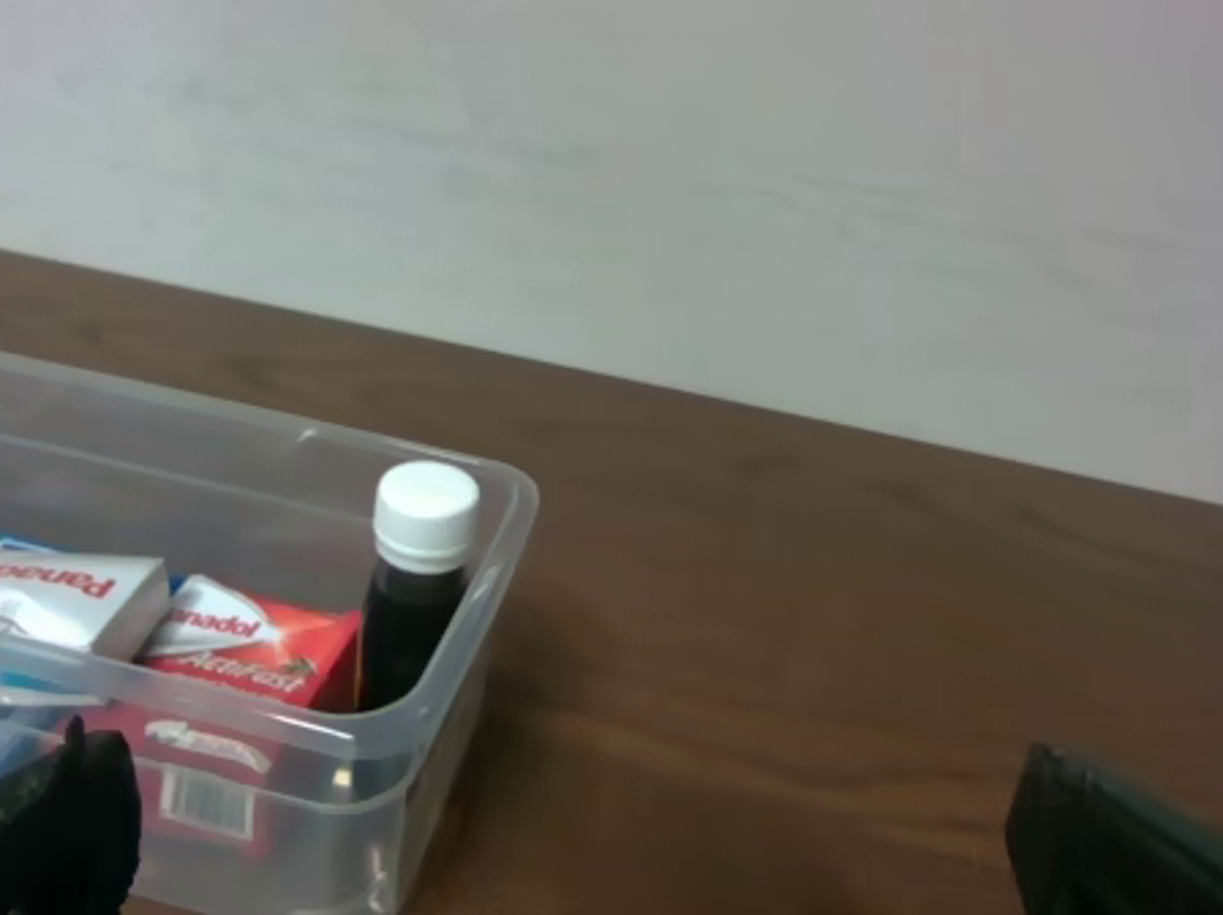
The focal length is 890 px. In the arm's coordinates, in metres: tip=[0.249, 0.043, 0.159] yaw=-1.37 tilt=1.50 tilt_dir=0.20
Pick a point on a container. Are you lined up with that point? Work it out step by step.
Container: pixel (85, 461)
Spot straight below the gripper: below the picture
Offset right in the picture ~ -0.185 m
Offset up in the picture ~ 0.237 m
Picture right, in the arm's axes = (cos(yaw), sin(yaw)) = (cos(-1.37), sin(-1.37)) = (0.199, -0.980)
Picture up, in the arm's axes = (-sin(yaw), cos(yaw)) = (0.980, 0.199)
Move = offset right * picture right + offset up * picture up = -0.185 * (0.199, -0.980) + 0.237 * (0.980, 0.199) = (0.195, 0.228) m
New position = tip + move = (0.249, 0.043) + (0.195, 0.228) = (0.444, 0.271) m
Distance to move = sqrt(0.195**2 + 0.228**2) = 0.300 m
Lined up (within 0.02 m)? 0.300 >= 0.02, so no
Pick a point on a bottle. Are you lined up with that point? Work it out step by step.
Bottle: pixel (426, 499)
Spot straight below the gripper: below the picture
Offset right in the picture ~ -0.039 m
Offset up in the picture ~ 0.152 m
Picture right, in the arm's axes = (cos(yaw), sin(yaw)) = (cos(-1.37), sin(-1.37)) = (0.199, -0.980)
Picture up, in the arm's axes = (-sin(yaw), cos(yaw)) = (0.980, 0.199)
Move = offset right * picture right + offset up * picture up = -0.039 * (0.199, -0.980) + 0.152 * (0.980, 0.199) = (0.141, 0.068) m
New position = tip + move = (0.249, 0.043) + (0.141, 0.068) = (0.390, 0.111) m
Distance to move = sqrt(0.141**2 + 0.068**2) = 0.157 m
Lined up (within 0.02 m)? 0.157 >= 0.02, so no
